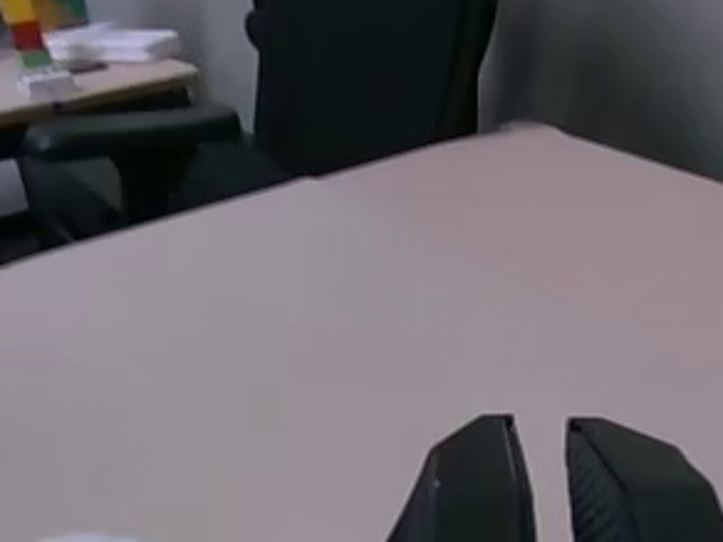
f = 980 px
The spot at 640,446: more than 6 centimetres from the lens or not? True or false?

true

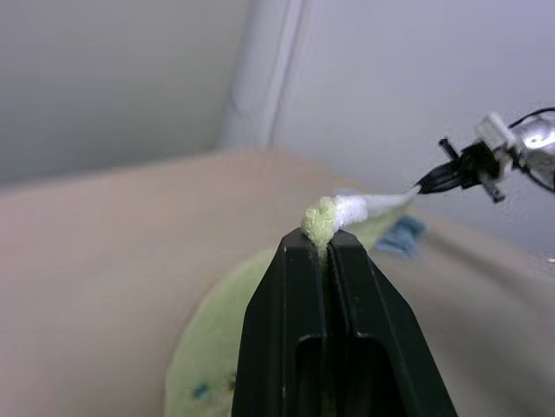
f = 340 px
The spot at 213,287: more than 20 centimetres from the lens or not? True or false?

true

